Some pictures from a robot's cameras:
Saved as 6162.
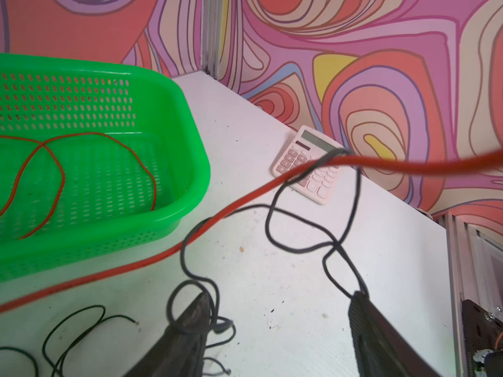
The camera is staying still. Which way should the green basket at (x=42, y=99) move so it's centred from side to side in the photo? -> right
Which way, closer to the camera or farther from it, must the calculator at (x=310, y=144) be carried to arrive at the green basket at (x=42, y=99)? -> closer
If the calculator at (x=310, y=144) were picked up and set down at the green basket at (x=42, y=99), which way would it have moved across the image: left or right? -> left
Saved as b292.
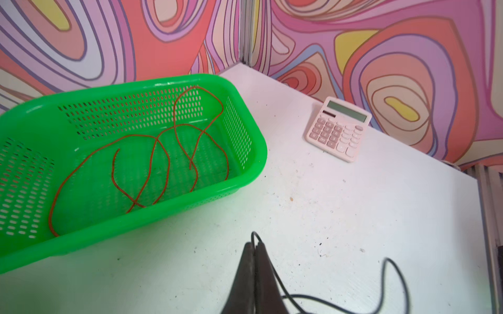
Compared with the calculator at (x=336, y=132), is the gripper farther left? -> Yes.
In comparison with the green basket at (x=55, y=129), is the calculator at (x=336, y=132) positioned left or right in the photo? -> right
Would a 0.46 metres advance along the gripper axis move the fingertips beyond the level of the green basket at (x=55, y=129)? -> Yes.
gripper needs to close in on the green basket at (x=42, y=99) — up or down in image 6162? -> up
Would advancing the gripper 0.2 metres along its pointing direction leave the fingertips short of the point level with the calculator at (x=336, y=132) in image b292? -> Yes.
